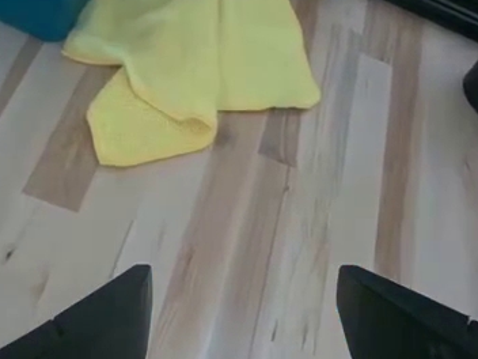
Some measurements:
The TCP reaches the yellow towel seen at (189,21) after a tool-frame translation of 0.026 m to the left, 0.074 m up and 0.379 m forward.
